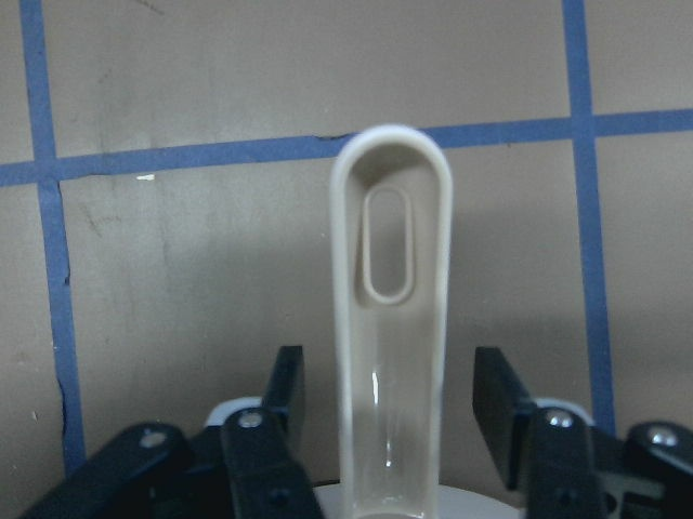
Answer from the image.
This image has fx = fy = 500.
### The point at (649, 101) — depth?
22.5 cm

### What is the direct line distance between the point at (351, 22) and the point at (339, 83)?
2.9 cm

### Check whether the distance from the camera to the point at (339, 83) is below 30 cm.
yep

